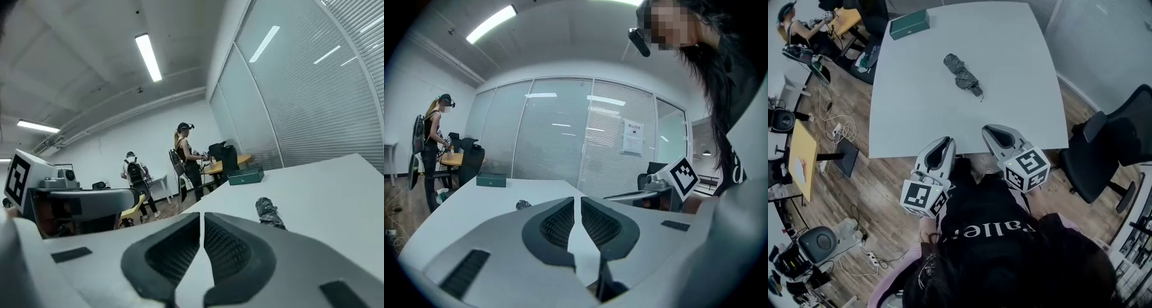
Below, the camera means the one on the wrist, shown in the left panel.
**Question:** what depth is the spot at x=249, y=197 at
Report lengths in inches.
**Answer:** That's 24.1 inches.

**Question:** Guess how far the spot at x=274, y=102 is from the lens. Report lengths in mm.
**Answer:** Estimated at 1111 millimeters.

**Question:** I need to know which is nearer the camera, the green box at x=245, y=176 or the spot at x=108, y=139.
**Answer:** The green box at x=245, y=176 sits closer.

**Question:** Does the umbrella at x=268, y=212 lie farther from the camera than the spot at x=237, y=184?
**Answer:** no

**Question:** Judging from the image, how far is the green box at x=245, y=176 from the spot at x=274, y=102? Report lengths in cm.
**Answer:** roughly 93.8 centimeters

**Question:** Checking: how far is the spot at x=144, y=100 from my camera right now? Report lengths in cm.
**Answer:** About 366.1 centimeters from the camera.

